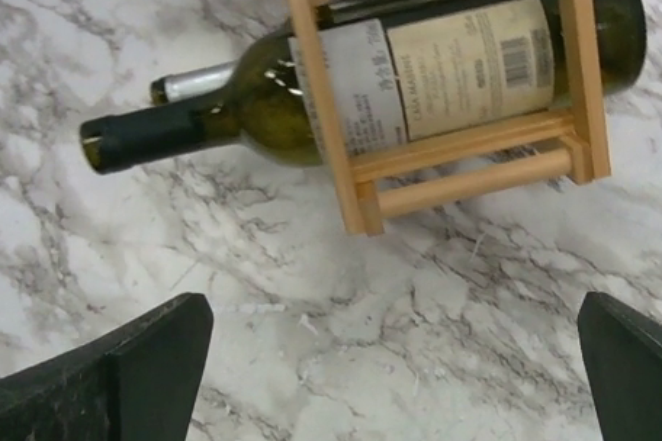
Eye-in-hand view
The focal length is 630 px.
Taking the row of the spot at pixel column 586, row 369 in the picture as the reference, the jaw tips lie above it.
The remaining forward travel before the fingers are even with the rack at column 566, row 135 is 15.3 cm.
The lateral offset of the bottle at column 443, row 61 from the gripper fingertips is 1.7 cm to the right.
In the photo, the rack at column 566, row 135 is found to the right of the gripper.
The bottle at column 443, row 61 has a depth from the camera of 30.5 cm.
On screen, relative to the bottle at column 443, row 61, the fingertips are lower.
